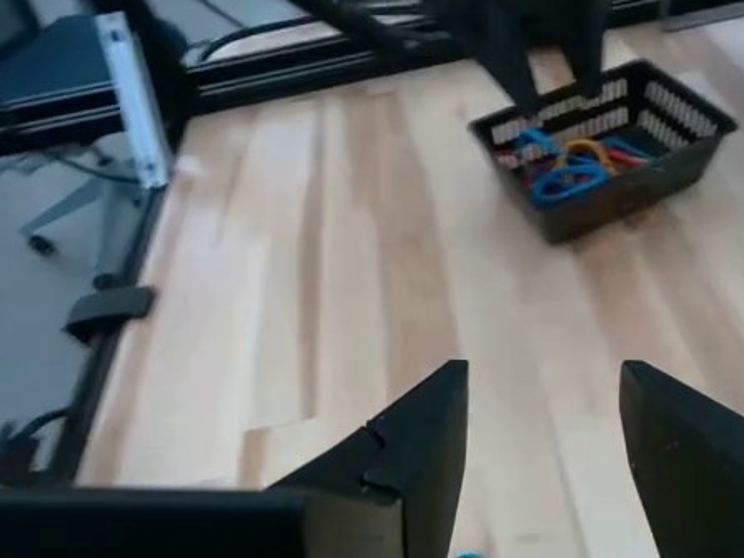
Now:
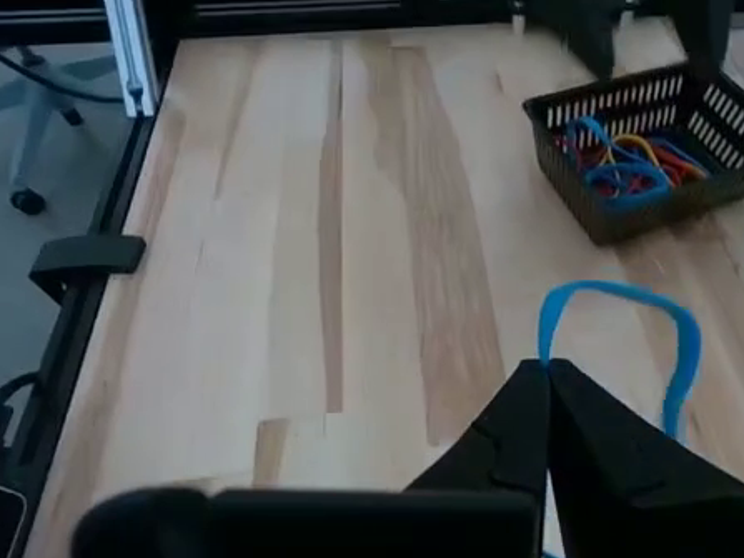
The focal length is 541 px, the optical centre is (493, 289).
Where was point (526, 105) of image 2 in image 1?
[469, 128]
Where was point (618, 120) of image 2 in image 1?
[568, 128]
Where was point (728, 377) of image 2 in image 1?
[677, 351]
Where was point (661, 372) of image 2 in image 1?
[614, 351]
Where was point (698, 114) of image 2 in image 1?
[647, 111]
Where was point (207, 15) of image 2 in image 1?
[208, 94]
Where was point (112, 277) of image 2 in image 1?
[128, 322]
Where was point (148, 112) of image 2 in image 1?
[162, 182]
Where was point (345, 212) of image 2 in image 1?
[324, 244]
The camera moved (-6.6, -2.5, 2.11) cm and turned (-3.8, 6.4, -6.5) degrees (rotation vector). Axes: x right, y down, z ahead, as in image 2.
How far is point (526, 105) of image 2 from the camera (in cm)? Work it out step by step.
Same point in image 1: (469, 128)
Lens distortion: small
With the camera's turn undone = (469, 128) rotated by (3.8, -6.4, 6.5) degrees = (428, 81)
Shift in x = 428 - 526 = -98 px
Pixels from centre = 428 - 493 = -65 px
Depth = (focal length * move right - pixels from centre * move ahead) / shift = (541 * (-6.6) - (-65) * 2.11) / (-98) = (-3570.6 - (-137.15)) / (-98) = -3433.45 / (-98) = 35.0 cm
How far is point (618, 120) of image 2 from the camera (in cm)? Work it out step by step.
Same point in image 1: (568, 128)
Lens distortion: small
With the camera's turn undone = (568, 128) rotated by (3.8, -6.4, 6.5) degrees = (528, 96)
Shift in x = 528 - 618 = -90 px
Pixels from centre = 528 - 493 = 35 px
Depth = (focal length * move right - pixels from centre * move ahead) / shift = (541 * (-6.6) - 35 * 2.11) / (-90) = (-3570.6 - 73.85) / (-90) = -3644.45 / (-90) = 40.5 cm
